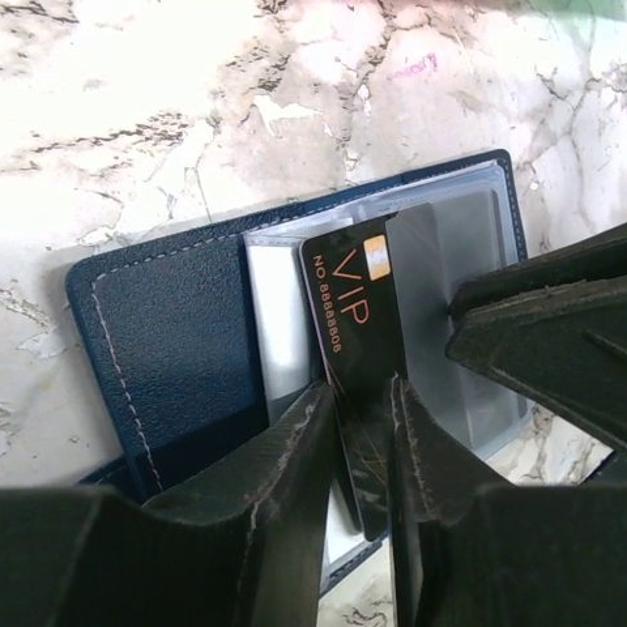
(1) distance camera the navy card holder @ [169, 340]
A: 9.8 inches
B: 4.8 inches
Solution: B
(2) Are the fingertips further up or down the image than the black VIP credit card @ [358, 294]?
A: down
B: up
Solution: A
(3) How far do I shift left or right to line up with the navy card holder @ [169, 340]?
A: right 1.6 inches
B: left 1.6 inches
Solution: B
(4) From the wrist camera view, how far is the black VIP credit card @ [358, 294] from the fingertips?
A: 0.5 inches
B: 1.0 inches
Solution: B
